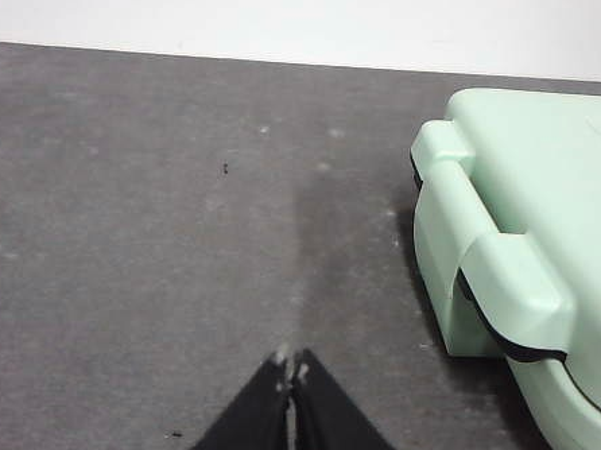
Which direction, left or right, aligns the end effector with the spot near 584,264?

right

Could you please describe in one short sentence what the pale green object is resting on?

The pale green object is resting on a dark grey surface.

How far does the hand have to reach forward to get level with the spot near 584,264?

4.1 inches

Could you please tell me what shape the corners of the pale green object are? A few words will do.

Smooth and rounded

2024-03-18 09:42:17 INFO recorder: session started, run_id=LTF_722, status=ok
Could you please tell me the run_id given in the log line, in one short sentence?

The run_id in the log line is LTF_722.

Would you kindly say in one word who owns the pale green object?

Unknown

